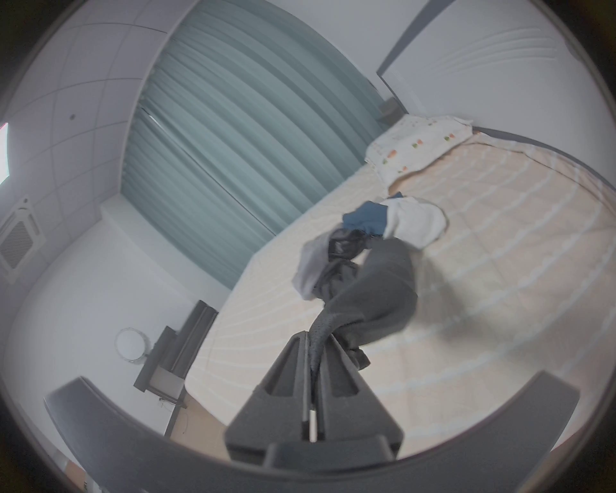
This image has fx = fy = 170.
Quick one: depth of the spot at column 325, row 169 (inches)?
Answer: It's about 56.8 inches away.
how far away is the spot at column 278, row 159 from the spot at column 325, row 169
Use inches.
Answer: I get 17.9 inches.
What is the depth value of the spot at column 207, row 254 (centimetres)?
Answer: The depth is 236.7 centimetres.
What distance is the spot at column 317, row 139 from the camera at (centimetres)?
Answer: Its depth is about 129.6 centimetres.
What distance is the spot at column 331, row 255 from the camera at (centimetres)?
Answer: Roughly 50.8 centimetres.
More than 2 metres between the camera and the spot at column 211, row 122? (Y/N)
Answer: N
